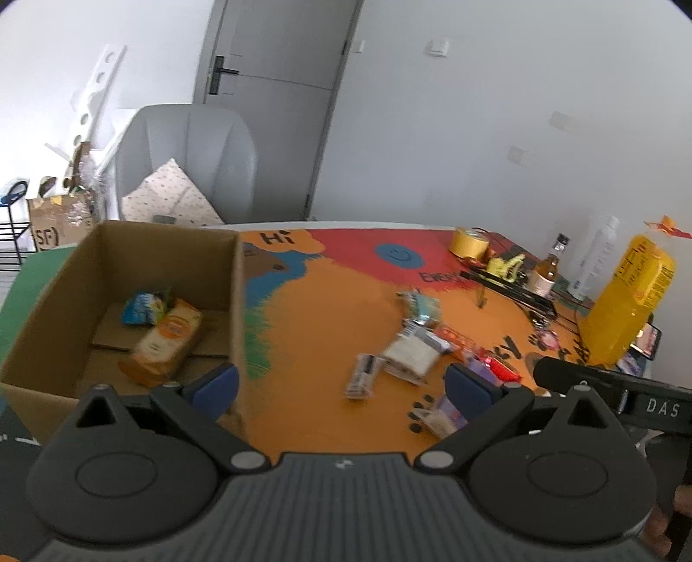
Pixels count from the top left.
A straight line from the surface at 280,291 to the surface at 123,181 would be seven hundred forty-six millimetres long.
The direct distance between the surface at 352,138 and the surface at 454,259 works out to one thousand three hundred thirty-two millimetres.
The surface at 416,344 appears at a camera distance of three hundred forty-five millimetres.
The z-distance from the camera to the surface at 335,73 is one thousand six hundred ninety-seven millimetres.
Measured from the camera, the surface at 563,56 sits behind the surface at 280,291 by two hundred twenty-six millimetres.
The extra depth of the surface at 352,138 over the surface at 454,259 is one thousand fifty-five millimetres.
